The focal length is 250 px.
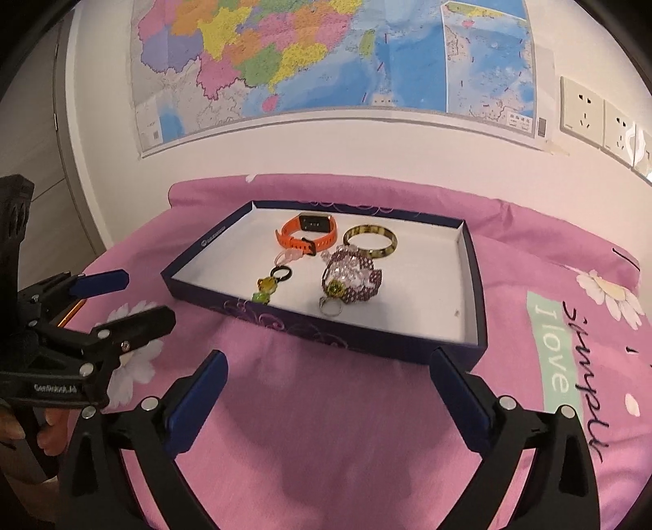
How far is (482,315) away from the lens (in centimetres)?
15.5

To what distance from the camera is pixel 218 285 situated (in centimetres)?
24.5

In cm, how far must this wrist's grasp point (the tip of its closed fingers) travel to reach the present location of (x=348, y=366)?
4.7

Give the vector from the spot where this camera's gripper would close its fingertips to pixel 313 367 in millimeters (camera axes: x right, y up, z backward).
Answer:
(-11, -24, -40)

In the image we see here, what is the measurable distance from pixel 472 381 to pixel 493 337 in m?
0.127

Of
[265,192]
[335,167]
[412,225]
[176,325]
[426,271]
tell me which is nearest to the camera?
[176,325]

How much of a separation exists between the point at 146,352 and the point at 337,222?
0.265m

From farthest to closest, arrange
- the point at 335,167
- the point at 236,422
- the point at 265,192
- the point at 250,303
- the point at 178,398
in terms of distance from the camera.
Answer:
the point at 265,192 > the point at 335,167 > the point at 250,303 > the point at 236,422 > the point at 178,398

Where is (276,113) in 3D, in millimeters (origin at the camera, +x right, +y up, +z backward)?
(-86, 281, -343)

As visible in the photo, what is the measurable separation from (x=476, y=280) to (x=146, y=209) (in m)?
0.928

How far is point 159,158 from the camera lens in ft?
1.649

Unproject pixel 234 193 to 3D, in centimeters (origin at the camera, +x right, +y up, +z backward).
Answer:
(-18.0, 17.2, -44.2)

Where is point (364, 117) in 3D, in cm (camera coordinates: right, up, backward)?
(5.3, 23.8, -30.2)

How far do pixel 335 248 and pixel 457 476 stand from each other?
24.6 centimetres

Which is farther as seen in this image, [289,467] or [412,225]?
[412,225]

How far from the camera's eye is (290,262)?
10.43 inches

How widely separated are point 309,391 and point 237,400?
0.168ft

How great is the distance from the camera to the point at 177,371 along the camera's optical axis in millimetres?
167

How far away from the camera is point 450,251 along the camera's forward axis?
0.262 metres

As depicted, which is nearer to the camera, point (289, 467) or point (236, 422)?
point (289, 467)

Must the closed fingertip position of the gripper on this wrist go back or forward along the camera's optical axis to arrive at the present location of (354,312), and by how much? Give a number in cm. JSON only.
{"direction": "forward", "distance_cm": 7.7}

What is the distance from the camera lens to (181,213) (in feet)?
1.483

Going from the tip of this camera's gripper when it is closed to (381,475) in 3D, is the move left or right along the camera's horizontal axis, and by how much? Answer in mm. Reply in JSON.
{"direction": "right", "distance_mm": 29}

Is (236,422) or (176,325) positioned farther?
(176,325)

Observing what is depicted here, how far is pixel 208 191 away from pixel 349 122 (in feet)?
1.074

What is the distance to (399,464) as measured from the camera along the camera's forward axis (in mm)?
111

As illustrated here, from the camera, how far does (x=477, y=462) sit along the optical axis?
10.0 cm
